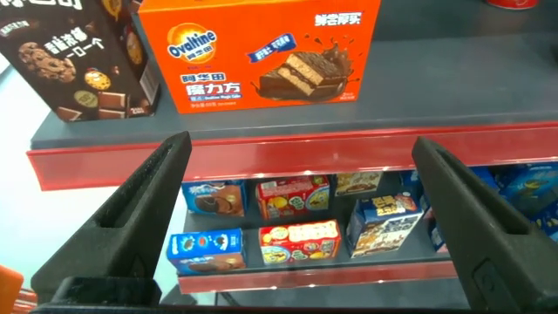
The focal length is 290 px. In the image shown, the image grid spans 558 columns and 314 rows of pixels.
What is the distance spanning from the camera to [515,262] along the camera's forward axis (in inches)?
2.80

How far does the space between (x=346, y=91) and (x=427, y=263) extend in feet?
1.448

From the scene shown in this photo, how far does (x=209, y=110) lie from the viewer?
0.257m

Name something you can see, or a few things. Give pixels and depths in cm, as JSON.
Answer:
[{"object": "orange box", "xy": [261, 52], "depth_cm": 21.7}]

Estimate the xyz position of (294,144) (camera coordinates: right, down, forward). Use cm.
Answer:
(1.4, -1.4, 24.0)

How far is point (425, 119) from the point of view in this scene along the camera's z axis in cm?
24.1

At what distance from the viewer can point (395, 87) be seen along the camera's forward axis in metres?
0.268

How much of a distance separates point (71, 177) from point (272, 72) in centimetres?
21.1

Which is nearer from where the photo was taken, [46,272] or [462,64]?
[46,272]

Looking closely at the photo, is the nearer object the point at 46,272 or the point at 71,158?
the point at 46,272

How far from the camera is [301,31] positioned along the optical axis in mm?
206

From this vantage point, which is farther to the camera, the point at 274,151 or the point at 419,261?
the point at 419,261

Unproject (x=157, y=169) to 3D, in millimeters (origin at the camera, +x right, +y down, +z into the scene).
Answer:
(-43, 3, 101)

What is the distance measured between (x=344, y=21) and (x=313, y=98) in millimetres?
70

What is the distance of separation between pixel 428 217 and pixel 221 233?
0.420m

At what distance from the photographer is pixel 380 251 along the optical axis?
1.766 ft

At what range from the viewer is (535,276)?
67mm

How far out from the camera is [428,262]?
533 millimetres
